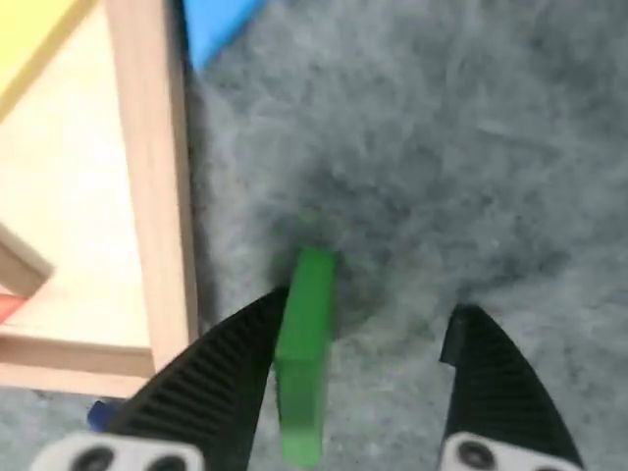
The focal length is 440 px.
The camera's distance to the tray near column 147, row 185 comes out to 3.6 inches.
Pixel column 383, row 348 is at a depth of 4.9 inches.
The photo places pixel column 553, row 177 at a depth of 3.7 inches.
The camera sees pixel column 589, row 139 at a depth of 3.5 inches.
The distance between the lens and pixel column 45, row 301 is 4.8 inches.
Taking depth into account, pixel column 553, row 177 and the tray near column 147, row 185 are 3.3 inches apart.
The camera's distance to pixel column 497, row 133 comes out to 3.6 inches.
